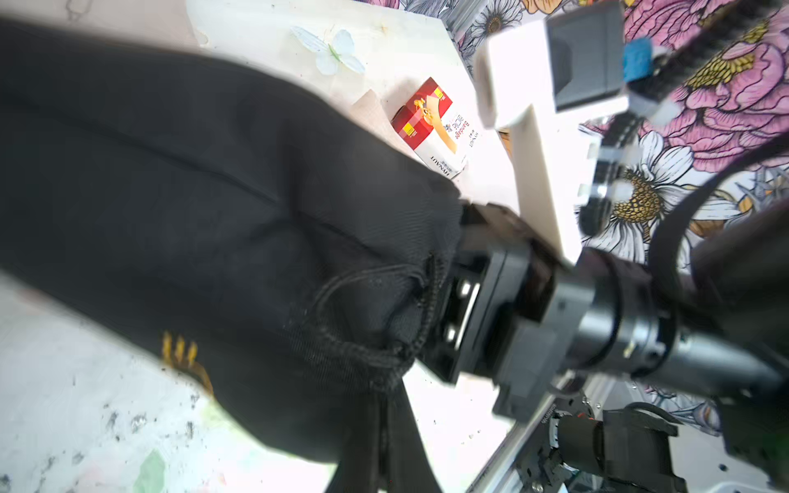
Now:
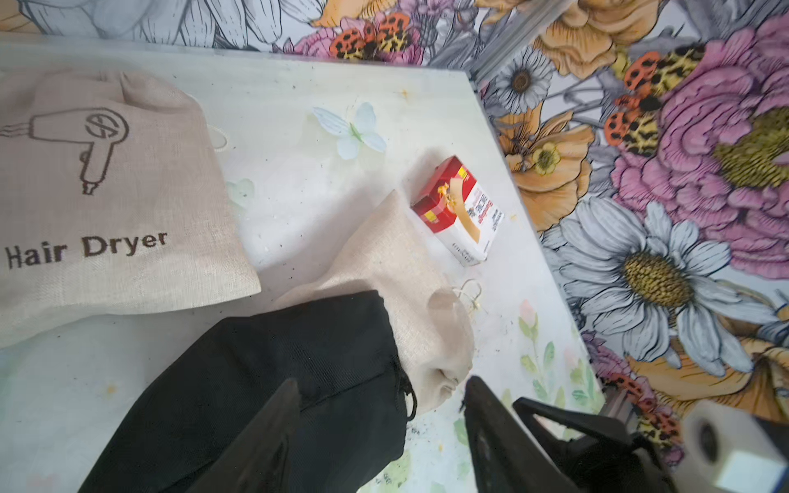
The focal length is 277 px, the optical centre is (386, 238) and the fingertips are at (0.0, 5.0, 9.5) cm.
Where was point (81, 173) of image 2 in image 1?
[67, 4]
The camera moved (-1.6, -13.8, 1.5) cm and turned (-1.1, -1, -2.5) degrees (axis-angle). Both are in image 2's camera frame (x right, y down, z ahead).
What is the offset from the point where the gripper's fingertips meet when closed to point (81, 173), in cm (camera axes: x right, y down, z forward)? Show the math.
Same point in image 1: (67, 4)
Lens distortion: small
Corrected for the turn = (67, 4) rotated by (1.1, 1, 2.5) degrees = (83, -14)
Parallax in y = -14 - 173 = -187 px
Pixels from centre = -14 - 238 = -252 px
Depth = (focal length × move down - pixels from centre × move ahead) / parallax = (277 × (-13.8) - (-252) × 1.5) / (-187) = (-3822.6 - (-378)) / (-187) = -3444.6 / (-187) = 18.4 cm
Right of the camera ≈ -20.3 cm
Down from the camera ≈ -4.1 cm
From the fingertips = (right, down, depth) - fingertips = (-20.3, -4.1, 18.4) - (0.0, 5.0, 9.5) = (-20.3, -9.1, 8.9) cm
Would closing now pinch that exact spot? no
